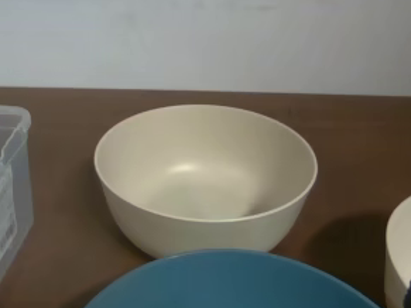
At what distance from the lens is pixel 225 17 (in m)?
0.59

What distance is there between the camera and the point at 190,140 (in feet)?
1.43

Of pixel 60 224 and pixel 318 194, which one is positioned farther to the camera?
pixel 318 194

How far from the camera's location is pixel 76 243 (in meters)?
0.36

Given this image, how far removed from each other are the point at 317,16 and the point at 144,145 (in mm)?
313

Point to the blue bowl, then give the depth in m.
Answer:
(249, 301), 0.268 m

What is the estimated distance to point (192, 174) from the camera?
43.9cm

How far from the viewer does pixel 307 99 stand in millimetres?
625

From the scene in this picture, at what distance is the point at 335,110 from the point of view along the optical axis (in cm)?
59.7

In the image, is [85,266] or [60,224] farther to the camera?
[60,224]

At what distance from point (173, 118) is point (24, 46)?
11.68 inches

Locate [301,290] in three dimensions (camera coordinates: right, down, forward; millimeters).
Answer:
(52, 74, 259)

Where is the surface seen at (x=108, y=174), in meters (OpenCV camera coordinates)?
(-0.077, 0.016, 0.356)

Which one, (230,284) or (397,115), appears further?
(397,115)

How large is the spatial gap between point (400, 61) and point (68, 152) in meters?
0.44

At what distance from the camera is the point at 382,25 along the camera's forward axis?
60.1 centimetres

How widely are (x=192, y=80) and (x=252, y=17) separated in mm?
113

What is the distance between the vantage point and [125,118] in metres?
0.56
